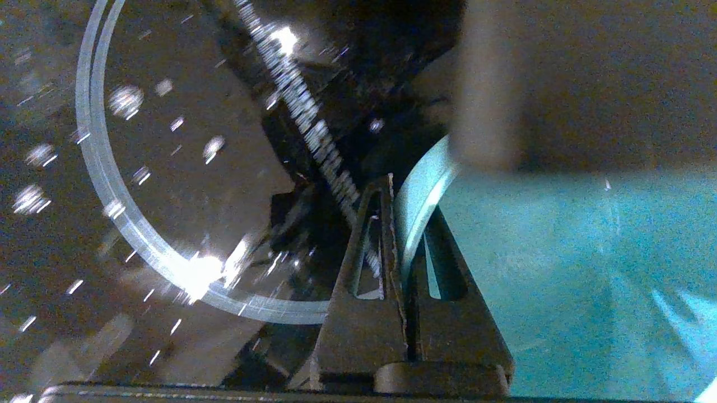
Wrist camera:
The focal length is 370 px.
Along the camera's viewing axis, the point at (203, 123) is 17.0 centimeters out.
